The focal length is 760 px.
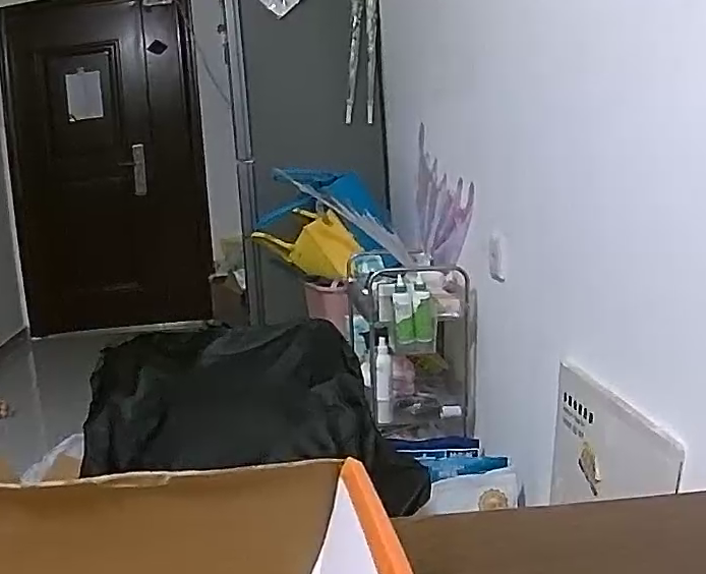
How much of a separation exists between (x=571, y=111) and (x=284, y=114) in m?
1.693

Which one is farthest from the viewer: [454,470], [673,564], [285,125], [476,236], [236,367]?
[285,125]

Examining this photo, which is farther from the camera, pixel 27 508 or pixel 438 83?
pixel 438 83

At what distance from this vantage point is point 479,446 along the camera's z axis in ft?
5.981

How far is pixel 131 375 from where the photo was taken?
1.306 meters

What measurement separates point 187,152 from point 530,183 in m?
3.308

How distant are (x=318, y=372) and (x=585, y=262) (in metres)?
0.513

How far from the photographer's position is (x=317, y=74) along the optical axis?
280.1cm

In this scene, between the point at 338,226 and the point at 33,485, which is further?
the point at 338,226

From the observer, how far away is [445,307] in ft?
6.010

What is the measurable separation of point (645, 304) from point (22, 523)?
0.944m

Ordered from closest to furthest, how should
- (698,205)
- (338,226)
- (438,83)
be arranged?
(698,205) → (438,83) → (338,226)

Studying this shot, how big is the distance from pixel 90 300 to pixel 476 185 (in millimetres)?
3279

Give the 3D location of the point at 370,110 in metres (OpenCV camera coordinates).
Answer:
(0.082, -0.676, 2.848)

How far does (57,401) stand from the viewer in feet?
10.177

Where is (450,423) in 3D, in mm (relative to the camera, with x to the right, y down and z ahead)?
(249, 338, 1894)

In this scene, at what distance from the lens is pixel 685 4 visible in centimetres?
86.2

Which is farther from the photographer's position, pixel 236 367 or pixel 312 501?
pixel 236 367

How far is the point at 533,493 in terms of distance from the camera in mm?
1474

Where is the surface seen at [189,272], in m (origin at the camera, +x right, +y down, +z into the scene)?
(-0.983, -0.101, 4.555)

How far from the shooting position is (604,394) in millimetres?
1147

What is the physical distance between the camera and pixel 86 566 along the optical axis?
0.974ft

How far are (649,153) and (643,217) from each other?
93mm
